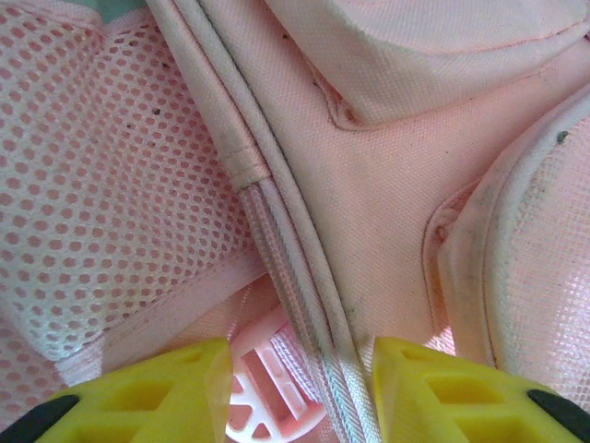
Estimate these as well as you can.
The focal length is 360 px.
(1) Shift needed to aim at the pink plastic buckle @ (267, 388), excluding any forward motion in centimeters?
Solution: left 0.9 / down 1.2
